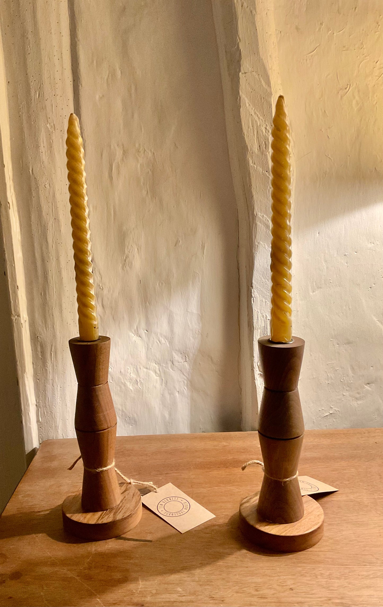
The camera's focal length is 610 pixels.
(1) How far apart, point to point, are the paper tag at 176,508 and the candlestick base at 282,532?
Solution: 12.3 cm
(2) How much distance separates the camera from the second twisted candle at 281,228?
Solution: 53.9 cm
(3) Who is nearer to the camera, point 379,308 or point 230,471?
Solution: point 230,471
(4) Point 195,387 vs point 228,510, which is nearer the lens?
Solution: point 228,510
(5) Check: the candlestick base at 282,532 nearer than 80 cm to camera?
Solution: yes
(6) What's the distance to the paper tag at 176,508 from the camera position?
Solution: 63.3 cm
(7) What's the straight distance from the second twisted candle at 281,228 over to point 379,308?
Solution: 36.0 cm
